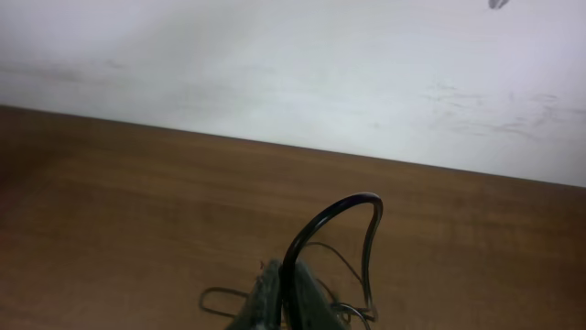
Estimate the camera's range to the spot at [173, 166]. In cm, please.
60.4 cm

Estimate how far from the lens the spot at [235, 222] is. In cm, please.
54.2 cm

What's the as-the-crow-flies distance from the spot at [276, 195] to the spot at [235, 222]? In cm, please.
9.0 cm

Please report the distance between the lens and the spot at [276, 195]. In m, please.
0.566 m

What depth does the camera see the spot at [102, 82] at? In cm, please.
55.5 cm

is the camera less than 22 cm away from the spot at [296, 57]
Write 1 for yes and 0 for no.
0

